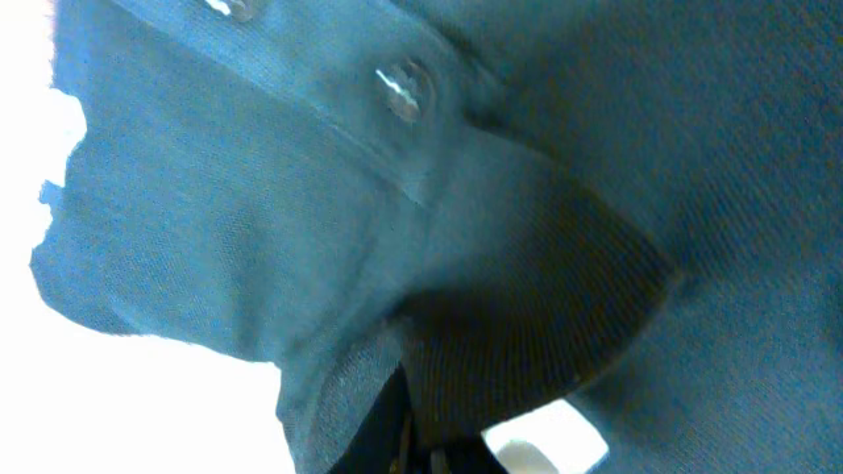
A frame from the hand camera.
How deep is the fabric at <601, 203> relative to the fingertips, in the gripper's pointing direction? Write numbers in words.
fifteen millimetres
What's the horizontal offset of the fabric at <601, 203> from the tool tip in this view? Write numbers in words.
right by forty millimetres
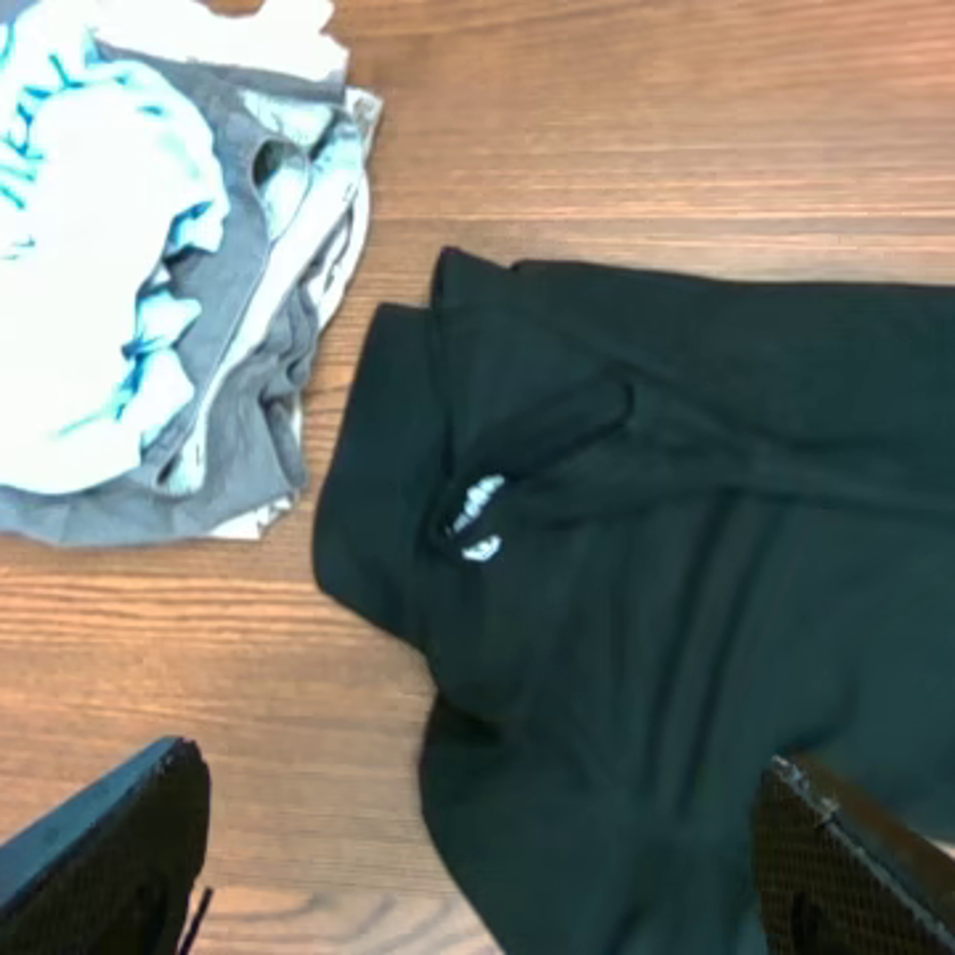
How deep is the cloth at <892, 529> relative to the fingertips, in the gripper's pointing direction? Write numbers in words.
three hundred thirty millimetres
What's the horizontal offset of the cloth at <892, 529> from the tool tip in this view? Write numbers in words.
right by two hundred seventeen millimetres
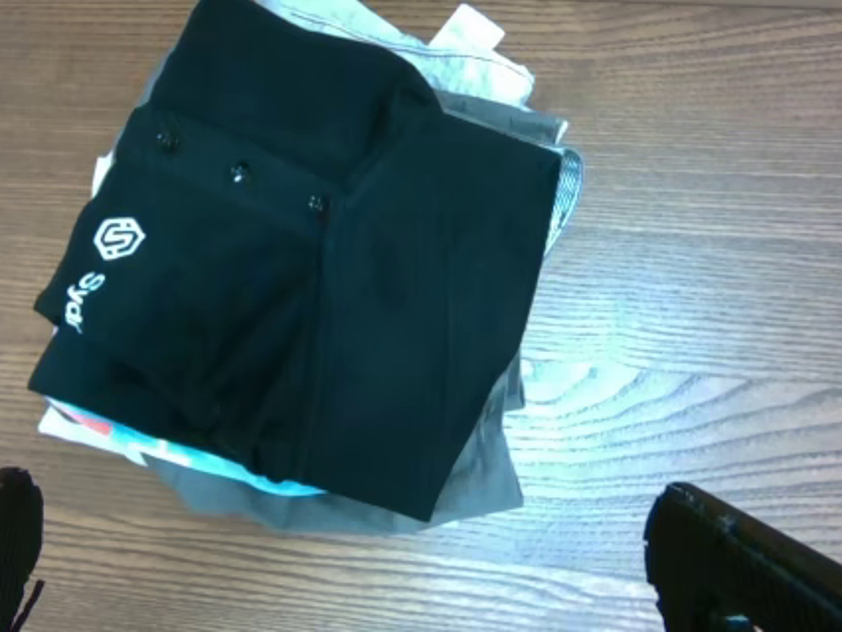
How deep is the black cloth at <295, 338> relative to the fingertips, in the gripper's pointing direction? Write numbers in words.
one hundred seventy-five millimetres
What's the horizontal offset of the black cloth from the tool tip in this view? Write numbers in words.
left by twenty-three millimetres
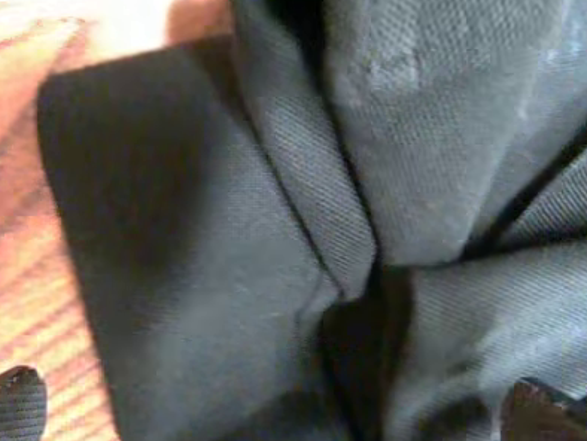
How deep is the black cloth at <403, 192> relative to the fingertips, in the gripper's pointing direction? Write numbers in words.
twenty-four millimetres
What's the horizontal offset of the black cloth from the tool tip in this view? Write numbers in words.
right by twenty-seven millimetres
